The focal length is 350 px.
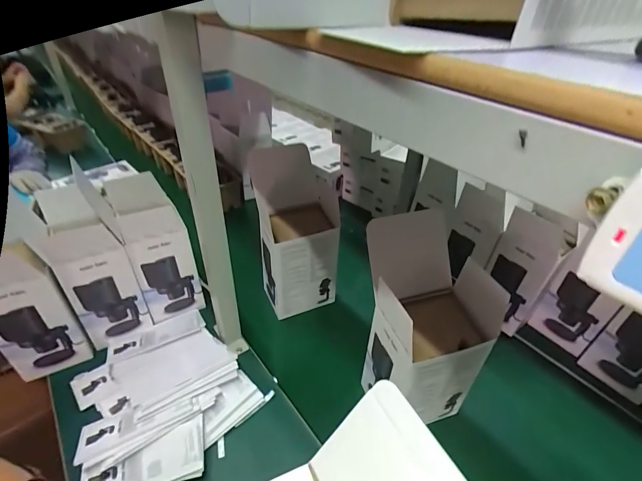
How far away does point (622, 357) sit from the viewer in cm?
66.5

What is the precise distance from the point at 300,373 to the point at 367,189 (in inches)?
23.31

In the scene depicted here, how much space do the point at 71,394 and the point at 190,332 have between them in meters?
0.23

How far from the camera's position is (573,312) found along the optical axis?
28.99 inches

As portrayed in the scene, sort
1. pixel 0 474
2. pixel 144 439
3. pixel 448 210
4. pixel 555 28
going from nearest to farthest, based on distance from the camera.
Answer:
pixel 555 28 → pixel 0 474 → pixel 144 439 → pixel 448 210

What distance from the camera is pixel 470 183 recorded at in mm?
741

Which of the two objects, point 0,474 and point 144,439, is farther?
point 144,439

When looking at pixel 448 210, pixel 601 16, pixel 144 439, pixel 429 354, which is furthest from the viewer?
pixel 448 210

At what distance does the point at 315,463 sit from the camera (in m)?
0.36

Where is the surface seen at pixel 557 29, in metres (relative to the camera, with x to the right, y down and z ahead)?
(0.147, -0.132, 0.217)

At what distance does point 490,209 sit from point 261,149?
0.81m

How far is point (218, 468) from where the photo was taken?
57.3 cm

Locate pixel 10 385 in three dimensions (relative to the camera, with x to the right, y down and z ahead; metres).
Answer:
(-0.755, 0.353, 0.850)

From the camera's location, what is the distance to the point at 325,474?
0.35m

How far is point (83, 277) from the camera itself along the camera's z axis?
62.4 centimetres

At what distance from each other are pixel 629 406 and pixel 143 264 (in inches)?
38.86

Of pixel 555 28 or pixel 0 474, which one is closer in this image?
pixel 555 28

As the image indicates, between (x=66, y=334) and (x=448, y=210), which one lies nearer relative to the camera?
(x=66, y=334)

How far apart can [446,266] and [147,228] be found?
539 mm

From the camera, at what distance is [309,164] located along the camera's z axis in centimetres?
119.5

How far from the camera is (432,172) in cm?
79.6

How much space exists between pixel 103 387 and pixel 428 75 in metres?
0.76

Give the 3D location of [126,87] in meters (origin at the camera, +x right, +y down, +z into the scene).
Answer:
(-0.949, -0.749, 1.704)
